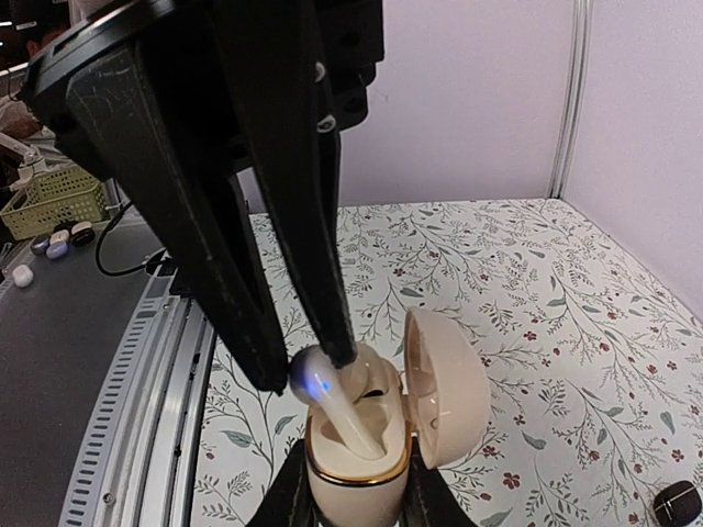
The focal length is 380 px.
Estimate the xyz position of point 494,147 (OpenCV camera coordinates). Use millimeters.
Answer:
(316, -252, 764)

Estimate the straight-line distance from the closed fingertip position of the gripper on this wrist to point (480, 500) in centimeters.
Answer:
24.6

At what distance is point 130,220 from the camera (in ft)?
2.299

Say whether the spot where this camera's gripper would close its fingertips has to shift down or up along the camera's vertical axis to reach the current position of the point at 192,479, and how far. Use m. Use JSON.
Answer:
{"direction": "down", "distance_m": 0.142}

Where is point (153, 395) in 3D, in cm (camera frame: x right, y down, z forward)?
(-21.4, 14.5, 34.5)

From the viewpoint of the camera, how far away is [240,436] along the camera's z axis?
316 mm

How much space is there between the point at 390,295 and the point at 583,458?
1.025 ft

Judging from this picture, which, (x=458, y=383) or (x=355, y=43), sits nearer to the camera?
(x=458, y=383)

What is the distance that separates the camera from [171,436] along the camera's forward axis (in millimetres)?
307

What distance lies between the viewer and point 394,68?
0.652 meters

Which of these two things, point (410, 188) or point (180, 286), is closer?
point (180, 286)

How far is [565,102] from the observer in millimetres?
716

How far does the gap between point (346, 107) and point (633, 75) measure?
73.9 centimetres

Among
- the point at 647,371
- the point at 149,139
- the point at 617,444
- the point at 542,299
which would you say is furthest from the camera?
the point at 542,299

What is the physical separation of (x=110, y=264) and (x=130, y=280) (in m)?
0.083

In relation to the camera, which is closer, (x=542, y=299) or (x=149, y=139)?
(x=149, y=139)

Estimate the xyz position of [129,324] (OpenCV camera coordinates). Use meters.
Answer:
(-0.301, 0.085, 0.438)

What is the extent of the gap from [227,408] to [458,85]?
69.8 centimetres

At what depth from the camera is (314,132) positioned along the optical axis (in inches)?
2.49

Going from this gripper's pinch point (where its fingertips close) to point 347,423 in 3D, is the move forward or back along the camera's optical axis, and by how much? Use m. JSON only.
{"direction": "back", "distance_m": 0.025}

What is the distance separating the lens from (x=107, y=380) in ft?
1.168

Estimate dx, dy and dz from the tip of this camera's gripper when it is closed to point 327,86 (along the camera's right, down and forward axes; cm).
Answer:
(-0.8, -10.2, 0.5)

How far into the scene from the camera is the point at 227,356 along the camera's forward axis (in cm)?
40.1

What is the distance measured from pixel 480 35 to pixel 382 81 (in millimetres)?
228

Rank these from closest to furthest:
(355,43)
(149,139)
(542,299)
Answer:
(149,139) → (355,43) → (542,299)

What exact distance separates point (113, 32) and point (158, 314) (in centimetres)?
46.4

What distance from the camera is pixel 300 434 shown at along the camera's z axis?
1.054ft
